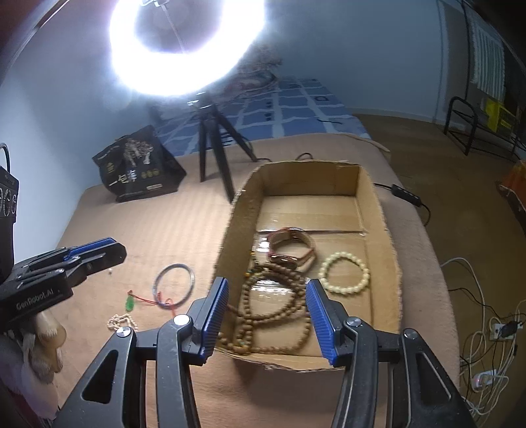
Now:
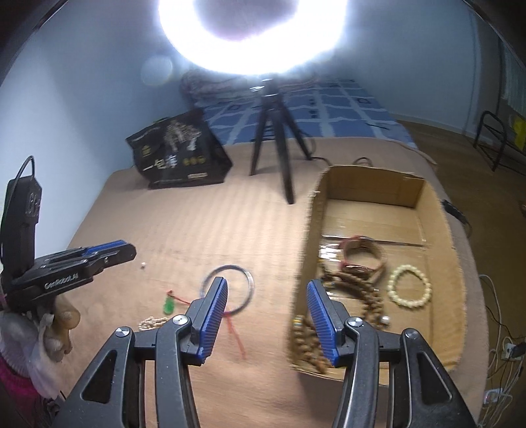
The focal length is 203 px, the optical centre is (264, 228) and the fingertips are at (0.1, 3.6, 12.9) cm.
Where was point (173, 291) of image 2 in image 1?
[133, 291]
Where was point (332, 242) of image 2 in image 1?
[264, 236]
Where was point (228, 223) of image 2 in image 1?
[177, 227]
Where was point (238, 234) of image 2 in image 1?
[185, 236]
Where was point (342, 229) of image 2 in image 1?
[274, 223]
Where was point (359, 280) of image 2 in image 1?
[284, 269]
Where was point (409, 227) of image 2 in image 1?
[348, 215]
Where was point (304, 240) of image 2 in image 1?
[224, 235]
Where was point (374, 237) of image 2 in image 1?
[307, 228]
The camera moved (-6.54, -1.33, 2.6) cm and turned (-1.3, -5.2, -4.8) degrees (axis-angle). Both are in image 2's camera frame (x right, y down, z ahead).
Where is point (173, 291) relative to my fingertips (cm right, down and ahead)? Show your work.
Same point in image 1: (133, 291)
Lens distortion: too large to triangulate
Depth ≈ 26.5 cm
Right of the camera ≈ -13.3 cm
Down from the camera ≈ 9.2 cm
Offset = (right, down, depth) - fingertips = (-13.3, 9.2, 26.5) - (0.1, 3.6, 12.9) = (-13.4, 5.6, 13.6) cm
Between the fingers? no
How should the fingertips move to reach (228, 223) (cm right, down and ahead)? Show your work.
Same point in image 1: (177, 227)
Lens distortion: too large to triangulate
Depth ≈ 33.0 cm
Right of the camera ≈ -6.0 cm
Down from the camera ≈ -0.9 cm
Offset = (right, down, depth) - fingertips = (-6.0, -0.9, 33.0) - (0.1, 3.6, 12.9) = (-6.1, -4.5, 20.1) cm
Between the fingers? no
